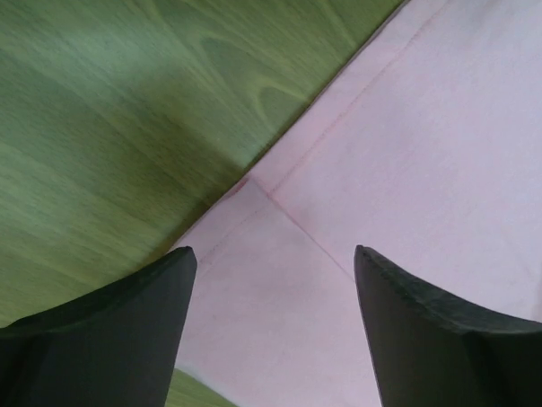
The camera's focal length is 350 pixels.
fingertips to the pink cloth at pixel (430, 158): 6 inches
